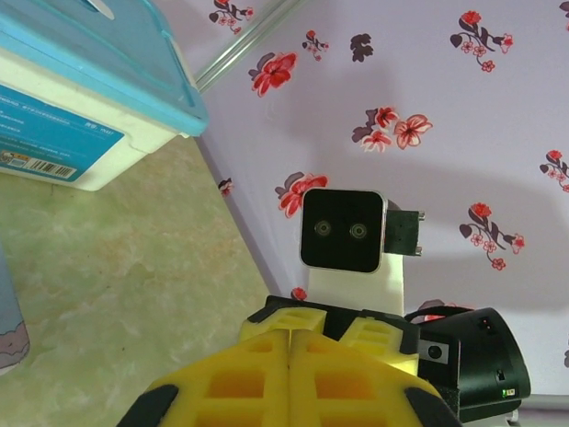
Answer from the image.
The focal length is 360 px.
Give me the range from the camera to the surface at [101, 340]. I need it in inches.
roughly 14.4 inches
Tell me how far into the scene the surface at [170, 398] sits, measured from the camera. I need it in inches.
roughly 2.4 inches
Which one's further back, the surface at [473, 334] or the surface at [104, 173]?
the surface at [104, 173]
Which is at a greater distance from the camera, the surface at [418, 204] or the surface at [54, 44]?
the surface at [418, 204]
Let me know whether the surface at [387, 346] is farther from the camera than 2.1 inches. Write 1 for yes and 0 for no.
1
